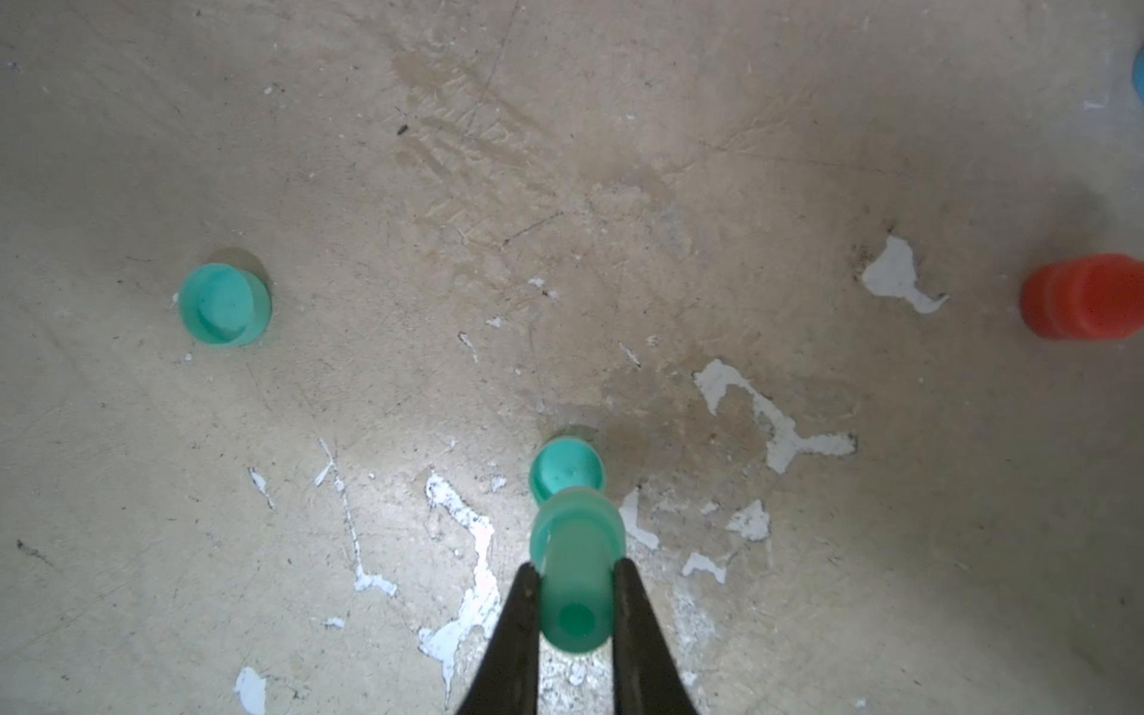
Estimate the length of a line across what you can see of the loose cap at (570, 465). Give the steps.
Real size: about 2.6 cm
Endpoints: (529, 475), (601, 459)
Size in pixels = sqrt((601 - 529)^2 + (475 - 459)^2) = 74 px
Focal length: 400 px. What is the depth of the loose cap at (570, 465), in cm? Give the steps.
Depth = focal length * real size / size in pixels = 400 * 2.6 / 74 = 14.1 cm
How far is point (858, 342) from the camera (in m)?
0.144
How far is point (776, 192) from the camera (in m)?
0.143
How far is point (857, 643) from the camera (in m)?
0.147
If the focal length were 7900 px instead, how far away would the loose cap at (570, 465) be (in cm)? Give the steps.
Depth = focal length * real size / size in pixels = 7900 * 2.6 / 74 = 277.6 cm
